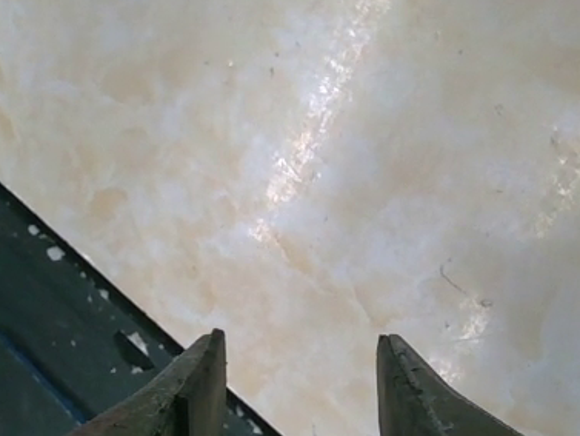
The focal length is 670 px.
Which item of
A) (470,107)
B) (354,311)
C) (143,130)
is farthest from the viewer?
(143,130)

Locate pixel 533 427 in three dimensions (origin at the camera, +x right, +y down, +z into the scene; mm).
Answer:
(79, 68, 209)

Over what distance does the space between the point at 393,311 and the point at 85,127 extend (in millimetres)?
165

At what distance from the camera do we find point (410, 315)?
229 millimetres

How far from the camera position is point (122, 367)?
300 millimetres

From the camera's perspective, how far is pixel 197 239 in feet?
0.905

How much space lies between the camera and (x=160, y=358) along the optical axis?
28.9 cm

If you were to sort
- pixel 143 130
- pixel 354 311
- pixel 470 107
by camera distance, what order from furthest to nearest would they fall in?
pixel 143 130, pixel 354 311, pixel 470 107

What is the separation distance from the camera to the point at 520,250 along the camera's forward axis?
0.208m

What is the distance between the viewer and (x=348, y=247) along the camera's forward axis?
24.0 centimetres

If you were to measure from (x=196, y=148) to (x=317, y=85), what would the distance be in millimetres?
60

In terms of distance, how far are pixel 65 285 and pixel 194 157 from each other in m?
0.097

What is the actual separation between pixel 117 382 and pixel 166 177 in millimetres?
97

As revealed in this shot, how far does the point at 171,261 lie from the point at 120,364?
0.188 ft

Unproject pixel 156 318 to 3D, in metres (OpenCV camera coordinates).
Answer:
(-0.058, 0.044, 0.291)

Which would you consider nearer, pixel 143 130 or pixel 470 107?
pixel 470 107

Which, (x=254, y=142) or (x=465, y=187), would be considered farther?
(x=254, y=142)

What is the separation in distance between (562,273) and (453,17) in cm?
8.9

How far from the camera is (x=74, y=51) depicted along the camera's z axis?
0.306 meters

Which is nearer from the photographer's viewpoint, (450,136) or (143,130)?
(450,136)

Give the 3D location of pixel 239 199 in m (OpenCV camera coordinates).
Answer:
(-0.020, -0.007, 0.264)

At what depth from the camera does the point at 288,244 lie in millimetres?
253

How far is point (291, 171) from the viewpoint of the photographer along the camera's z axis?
25.1 cm
